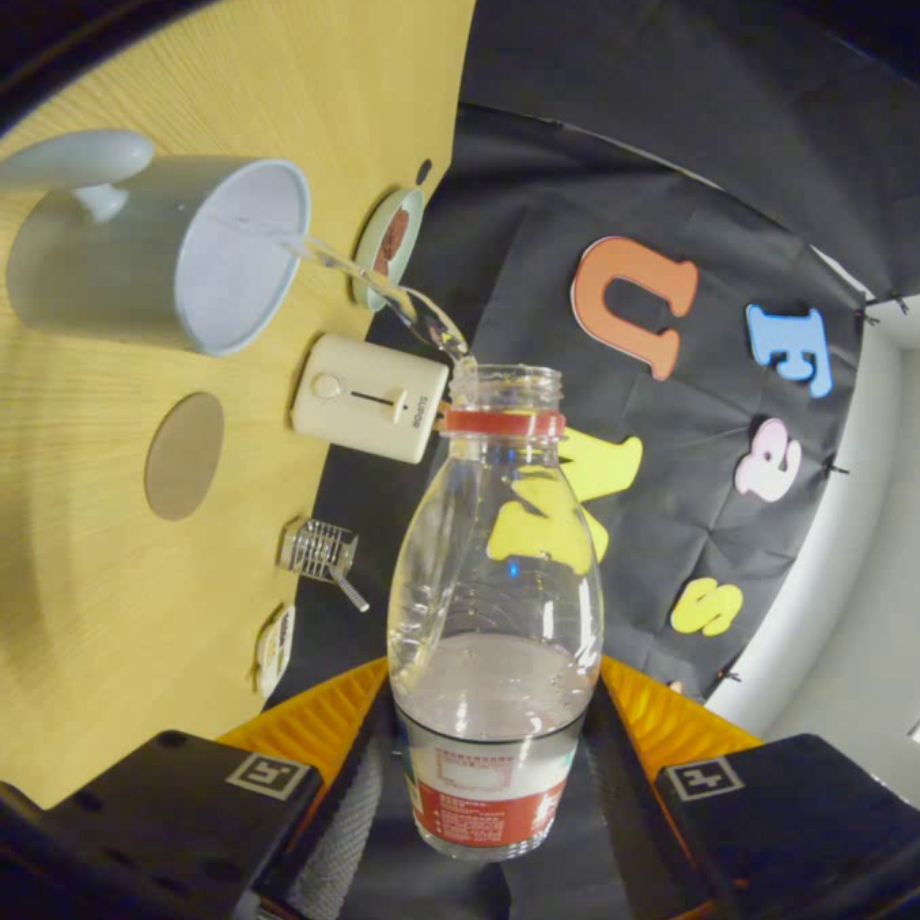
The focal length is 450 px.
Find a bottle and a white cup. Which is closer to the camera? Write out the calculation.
Bottle: pixel (493, 605), depth ≈ 10.0 cm
White cup: pixel (161, 276), depth ≈ 7.6 cm
Comparison: 7.6 < 10.0
Closer to the camera: white cup
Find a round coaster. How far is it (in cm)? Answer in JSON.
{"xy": [190, 432], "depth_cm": 26.7}
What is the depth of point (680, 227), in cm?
81.5
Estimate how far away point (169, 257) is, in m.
0.07
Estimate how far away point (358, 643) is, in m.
0.92
